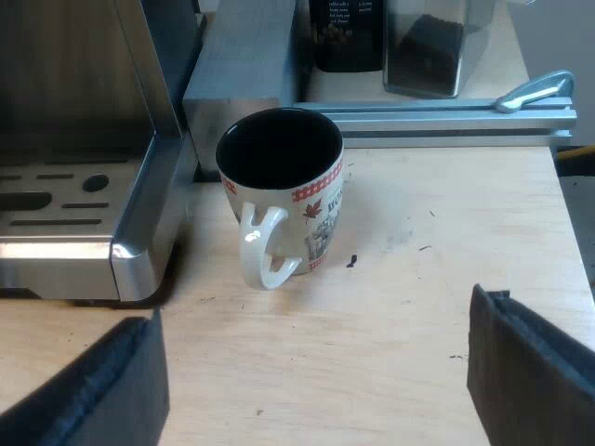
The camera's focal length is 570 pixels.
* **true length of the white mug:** 118mm
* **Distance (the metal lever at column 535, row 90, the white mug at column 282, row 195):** 269mm
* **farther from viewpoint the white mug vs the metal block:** the metal block
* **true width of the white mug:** 74mm
